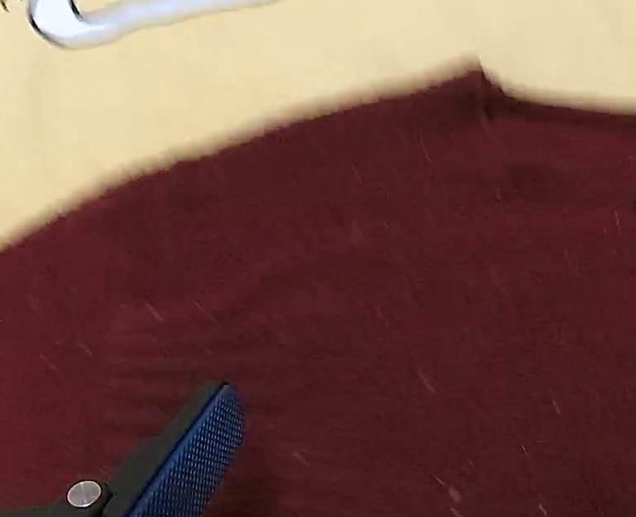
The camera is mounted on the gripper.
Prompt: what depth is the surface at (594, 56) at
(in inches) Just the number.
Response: 9.1

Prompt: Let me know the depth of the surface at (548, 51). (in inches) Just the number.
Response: 9.3

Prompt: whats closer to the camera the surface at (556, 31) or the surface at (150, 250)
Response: surface at (150, 250)

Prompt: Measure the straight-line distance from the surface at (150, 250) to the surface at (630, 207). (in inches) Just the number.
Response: 7.5

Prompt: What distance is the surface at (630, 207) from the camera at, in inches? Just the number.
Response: 6.9

